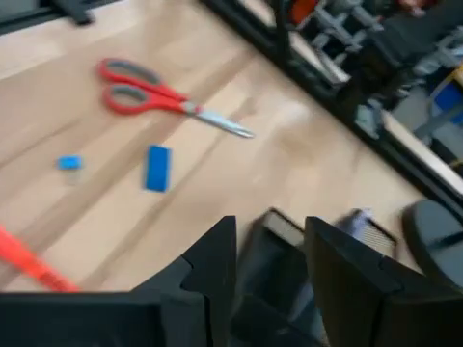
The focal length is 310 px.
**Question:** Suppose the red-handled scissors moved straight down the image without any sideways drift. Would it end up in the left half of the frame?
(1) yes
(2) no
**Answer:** (1) yes

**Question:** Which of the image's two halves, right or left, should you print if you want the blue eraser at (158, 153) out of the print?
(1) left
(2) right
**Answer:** (2) right

